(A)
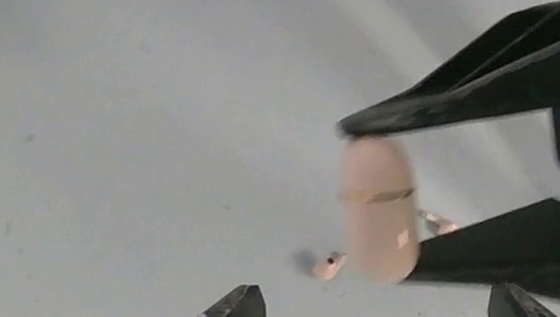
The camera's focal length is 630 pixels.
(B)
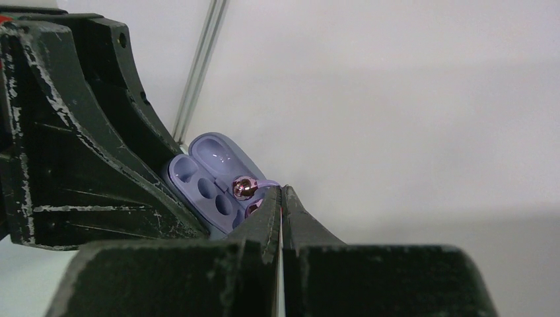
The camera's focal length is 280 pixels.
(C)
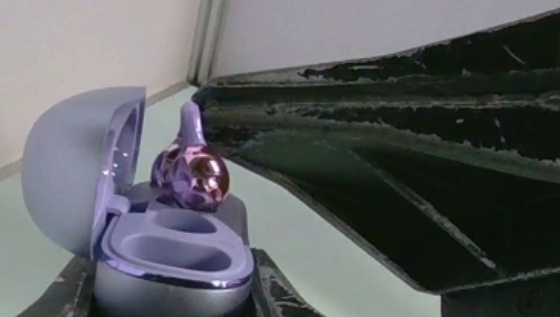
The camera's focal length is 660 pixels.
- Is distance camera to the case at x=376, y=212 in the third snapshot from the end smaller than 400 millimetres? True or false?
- true
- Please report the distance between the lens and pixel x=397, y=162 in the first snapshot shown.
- around 185 millimetres
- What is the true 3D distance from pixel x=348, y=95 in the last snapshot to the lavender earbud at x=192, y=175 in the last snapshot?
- around 37 millimetres
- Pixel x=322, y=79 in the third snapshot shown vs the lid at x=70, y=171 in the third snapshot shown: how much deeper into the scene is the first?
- around 40 millimetres
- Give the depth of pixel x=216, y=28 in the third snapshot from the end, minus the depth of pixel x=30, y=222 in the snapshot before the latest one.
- 383 millimetres
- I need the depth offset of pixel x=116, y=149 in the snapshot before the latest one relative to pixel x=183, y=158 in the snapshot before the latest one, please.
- around -31 millimetres
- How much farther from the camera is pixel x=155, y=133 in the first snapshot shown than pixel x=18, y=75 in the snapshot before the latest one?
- 350 millimetres
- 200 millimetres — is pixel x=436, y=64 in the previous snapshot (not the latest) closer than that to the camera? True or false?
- false
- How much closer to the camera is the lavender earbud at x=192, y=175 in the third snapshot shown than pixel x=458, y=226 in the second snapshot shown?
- 369 millimetres
